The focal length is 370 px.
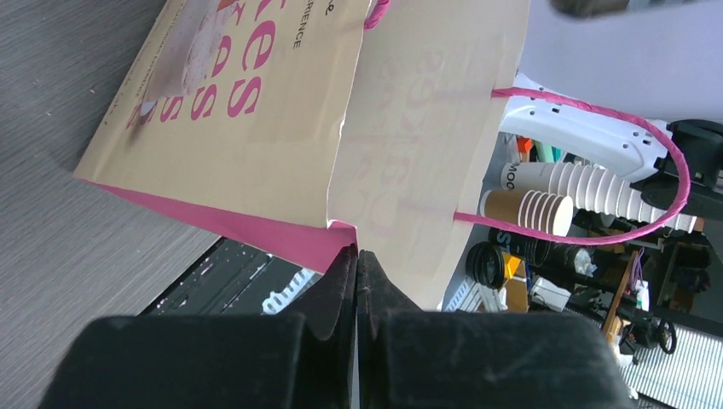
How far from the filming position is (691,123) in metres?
0.405

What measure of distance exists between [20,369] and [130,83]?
24.5cm

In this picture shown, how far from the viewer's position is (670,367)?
3.050 meters

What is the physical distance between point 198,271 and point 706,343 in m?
4.263

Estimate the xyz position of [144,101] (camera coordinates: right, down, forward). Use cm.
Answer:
(-15.5, -7.5, 26.2)

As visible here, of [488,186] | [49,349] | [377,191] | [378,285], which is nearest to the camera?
[378,285]

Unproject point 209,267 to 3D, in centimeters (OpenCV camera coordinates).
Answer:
(-16.1, 6.5, 38.8)

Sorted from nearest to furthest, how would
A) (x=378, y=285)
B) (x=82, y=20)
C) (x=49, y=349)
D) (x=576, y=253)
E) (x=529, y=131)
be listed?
(x=378, y=285), (x=82, y=20), (x=49, y=349), (x=529, y=131), (x=576, y=253)

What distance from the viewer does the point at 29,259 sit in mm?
283

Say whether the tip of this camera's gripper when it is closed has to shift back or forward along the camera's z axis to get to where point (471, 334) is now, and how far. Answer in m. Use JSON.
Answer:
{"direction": "back", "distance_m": 0.116}

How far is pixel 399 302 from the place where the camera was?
8.8 cm

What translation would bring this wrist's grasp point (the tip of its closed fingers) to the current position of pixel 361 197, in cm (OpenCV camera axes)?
(0.3, -2.4, 8.0)

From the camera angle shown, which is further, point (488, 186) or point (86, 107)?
point (488, 186)

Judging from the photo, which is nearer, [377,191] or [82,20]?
[377,191]

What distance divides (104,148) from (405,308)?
288 mm

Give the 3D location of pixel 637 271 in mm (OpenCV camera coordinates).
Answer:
(2087, 488, 2755)

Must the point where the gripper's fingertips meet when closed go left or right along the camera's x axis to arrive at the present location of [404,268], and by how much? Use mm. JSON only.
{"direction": "right", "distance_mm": 27}

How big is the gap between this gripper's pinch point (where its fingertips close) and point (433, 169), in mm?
99

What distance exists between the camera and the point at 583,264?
292.5 centimetres

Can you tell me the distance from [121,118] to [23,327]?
0.184 m

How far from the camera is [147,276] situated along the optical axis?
346mm

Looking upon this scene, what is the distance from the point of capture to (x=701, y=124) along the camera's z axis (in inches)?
15.83

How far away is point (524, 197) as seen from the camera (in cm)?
71.8

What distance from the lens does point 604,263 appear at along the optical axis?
3.254 meters

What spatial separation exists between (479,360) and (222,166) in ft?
0.531

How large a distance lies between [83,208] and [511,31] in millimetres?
351
